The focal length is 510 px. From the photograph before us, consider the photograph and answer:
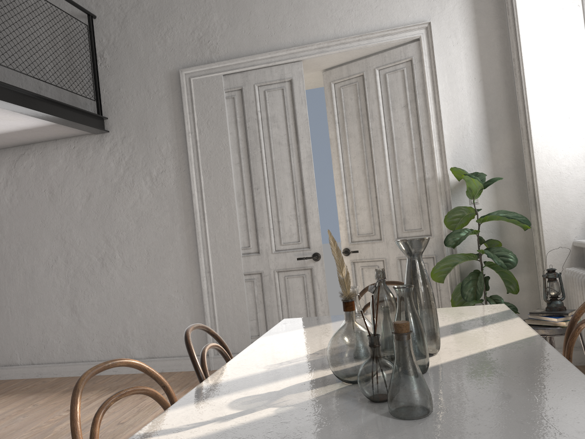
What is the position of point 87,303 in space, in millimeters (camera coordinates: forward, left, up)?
(5227, 2119, -818)

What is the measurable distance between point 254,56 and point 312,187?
4.43ft

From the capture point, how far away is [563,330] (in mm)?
2912

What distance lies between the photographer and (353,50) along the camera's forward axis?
4620mm

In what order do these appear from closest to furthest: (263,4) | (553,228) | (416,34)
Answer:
(553,228)
(416,34)
(263,4)

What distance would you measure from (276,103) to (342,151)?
0.80 m

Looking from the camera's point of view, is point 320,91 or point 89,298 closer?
point 89,298

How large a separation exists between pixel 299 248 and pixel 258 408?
11.3 ft

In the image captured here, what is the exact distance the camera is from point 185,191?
4.97 meters

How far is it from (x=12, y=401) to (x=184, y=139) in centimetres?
285

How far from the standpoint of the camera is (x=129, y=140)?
5104 mm

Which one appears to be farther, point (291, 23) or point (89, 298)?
point (89, 298)

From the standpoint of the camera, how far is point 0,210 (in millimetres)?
5459

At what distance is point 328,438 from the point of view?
1.08m

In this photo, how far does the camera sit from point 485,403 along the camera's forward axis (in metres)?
1.18

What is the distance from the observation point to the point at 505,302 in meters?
4.01

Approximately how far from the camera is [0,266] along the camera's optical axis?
5.46 metres

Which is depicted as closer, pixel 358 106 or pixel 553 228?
pixel 553 228

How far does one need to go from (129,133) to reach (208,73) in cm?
101

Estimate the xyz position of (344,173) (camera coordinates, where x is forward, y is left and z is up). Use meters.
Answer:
(5.01, -0.51, 0.50)

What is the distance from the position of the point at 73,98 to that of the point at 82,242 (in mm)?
1494

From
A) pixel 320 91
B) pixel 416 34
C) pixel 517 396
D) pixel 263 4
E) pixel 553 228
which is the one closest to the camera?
pixel 517 396

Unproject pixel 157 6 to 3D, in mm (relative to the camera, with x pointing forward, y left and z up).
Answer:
(5028, 1335, 2161)
